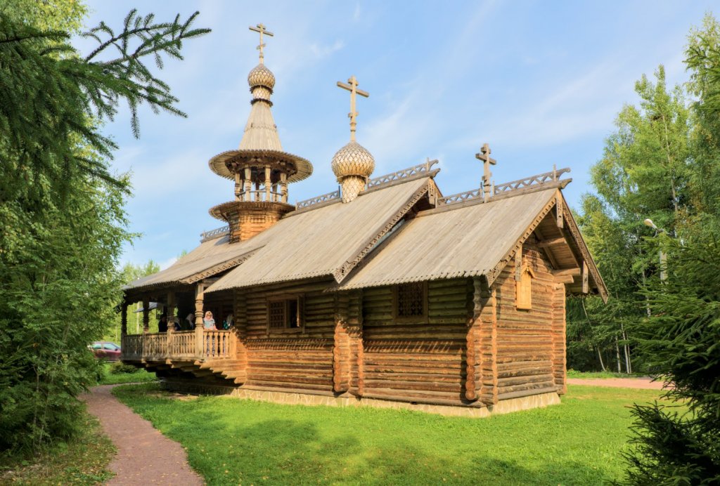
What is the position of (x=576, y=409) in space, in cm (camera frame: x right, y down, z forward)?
(630, 485, 1589)

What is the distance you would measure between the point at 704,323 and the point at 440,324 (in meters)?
10.4

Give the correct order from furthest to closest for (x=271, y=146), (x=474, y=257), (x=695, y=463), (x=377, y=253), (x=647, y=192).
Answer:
(x=647, y=192) → (x=271, y=146) → (x=377, y=253) → (x=474, y=257) → (x=695, y=463)

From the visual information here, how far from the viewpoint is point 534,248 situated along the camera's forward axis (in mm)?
17484

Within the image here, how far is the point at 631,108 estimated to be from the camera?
3572cm

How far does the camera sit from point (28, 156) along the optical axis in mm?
6246

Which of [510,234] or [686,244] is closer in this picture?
[686,244]

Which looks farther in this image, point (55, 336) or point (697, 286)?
point (55, 336)

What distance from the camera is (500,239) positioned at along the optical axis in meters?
14.2

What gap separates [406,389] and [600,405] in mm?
6428

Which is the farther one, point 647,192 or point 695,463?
point 647,192

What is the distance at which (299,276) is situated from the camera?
16.3m

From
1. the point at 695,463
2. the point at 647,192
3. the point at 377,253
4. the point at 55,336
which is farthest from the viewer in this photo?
the point at 647,192

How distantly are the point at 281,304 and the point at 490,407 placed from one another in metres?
7.99

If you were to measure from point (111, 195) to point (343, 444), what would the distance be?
1380 centimetres

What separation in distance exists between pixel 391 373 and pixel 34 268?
9617 millimetres

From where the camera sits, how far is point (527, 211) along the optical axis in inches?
603

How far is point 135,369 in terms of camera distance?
108 ft

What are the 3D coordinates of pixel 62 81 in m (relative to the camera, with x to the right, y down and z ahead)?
(-2.66, -1.45, 4.90)

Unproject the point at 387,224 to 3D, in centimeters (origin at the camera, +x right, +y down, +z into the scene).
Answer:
(86, -58, 1703)

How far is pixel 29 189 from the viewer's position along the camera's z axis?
23.7 feet

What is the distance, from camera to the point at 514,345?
622 inches

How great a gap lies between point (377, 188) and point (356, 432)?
11.4m
